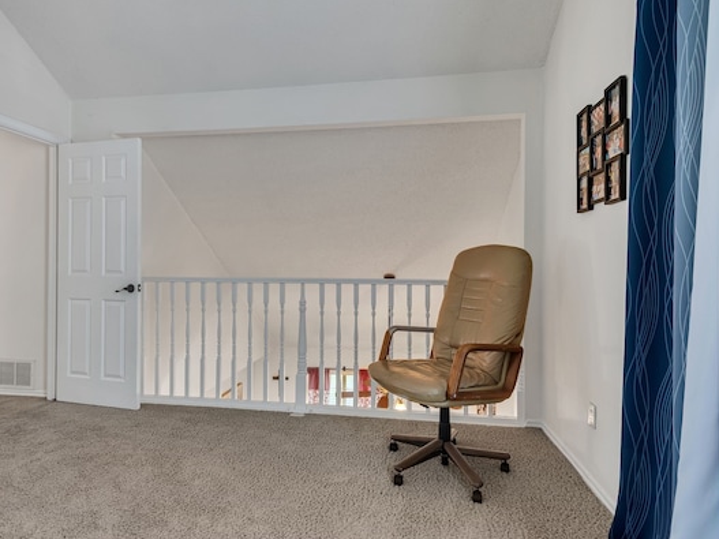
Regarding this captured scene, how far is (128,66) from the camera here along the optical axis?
10.1 feet

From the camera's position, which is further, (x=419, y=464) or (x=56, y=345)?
(x=56, y=345)

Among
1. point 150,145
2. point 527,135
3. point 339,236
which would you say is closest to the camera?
point 527,135

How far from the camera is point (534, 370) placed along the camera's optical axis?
2.97 metres

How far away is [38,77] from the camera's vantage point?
3077mm

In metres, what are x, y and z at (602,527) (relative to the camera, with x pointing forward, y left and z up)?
(1.77, -0.94, -1.00)

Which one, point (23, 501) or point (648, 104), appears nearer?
point (648, 104)

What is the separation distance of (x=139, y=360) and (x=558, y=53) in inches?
137

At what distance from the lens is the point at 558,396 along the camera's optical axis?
8.57 ft

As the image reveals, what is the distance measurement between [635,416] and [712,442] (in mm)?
463

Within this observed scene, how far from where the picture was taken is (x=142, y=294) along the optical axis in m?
3.28

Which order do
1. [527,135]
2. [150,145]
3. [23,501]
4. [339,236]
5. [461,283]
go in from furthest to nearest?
[339,236]
[150,145]
[527,135]
[461,283]
[23,501]

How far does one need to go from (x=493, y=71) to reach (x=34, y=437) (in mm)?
3662

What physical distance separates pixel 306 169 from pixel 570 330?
95.0 inches

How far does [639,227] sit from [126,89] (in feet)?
11.3

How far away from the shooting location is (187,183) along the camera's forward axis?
157 inches

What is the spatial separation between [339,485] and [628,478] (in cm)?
117

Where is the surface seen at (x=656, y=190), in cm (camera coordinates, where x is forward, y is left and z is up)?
(132, -86, 23)

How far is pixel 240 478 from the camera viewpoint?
2.10 m

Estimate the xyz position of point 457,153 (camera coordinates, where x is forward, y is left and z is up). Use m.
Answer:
(3.57, -0.78, 0.93)

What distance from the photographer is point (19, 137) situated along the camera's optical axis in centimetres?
317

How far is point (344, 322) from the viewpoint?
559cm

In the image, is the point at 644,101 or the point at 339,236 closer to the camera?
the point at 644,101
